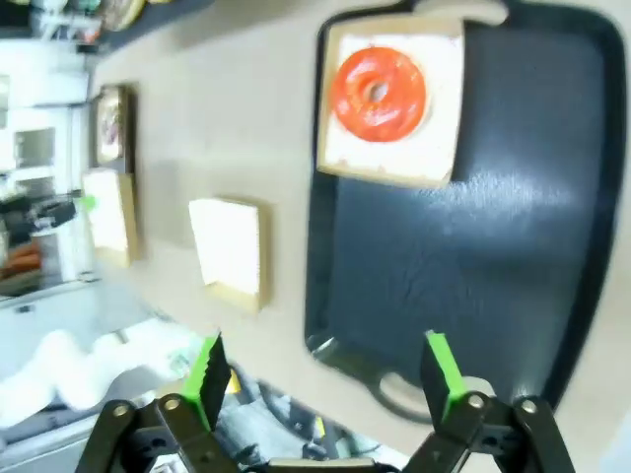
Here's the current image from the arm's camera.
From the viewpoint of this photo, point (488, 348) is 0.30 m away.
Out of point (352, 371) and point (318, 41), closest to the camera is point (318, 41).
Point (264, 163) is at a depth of 0.44 m.
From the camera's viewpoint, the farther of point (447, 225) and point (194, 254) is point (194, 254).
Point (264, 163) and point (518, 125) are 0.30 m apart.
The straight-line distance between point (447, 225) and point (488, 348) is 0.12 m.
